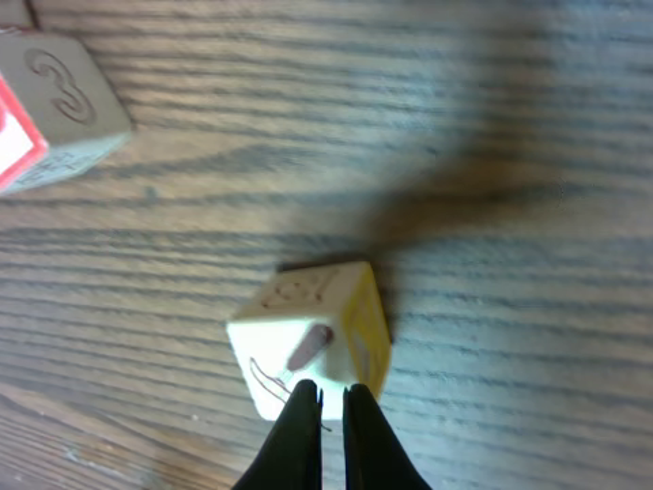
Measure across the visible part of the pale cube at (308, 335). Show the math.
Actual size: about 4.2 cm
Edges: (292, 271), (331, 420)
Size in pixels = sqrt((331 - 292)^2 + (420 - 271)^2) = 154 px
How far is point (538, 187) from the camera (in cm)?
10.4
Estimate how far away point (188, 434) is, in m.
0.172
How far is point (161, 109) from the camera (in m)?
0.124
